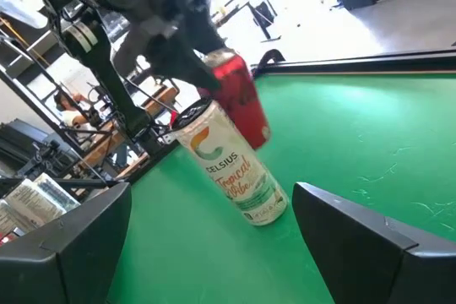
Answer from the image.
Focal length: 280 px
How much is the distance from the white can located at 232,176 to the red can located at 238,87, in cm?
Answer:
about 9.8 cm
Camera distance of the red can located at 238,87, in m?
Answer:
about 0.303 m
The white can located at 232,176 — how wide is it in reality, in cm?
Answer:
about 5.4 cm
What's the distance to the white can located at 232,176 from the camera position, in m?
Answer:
about 0.294 m
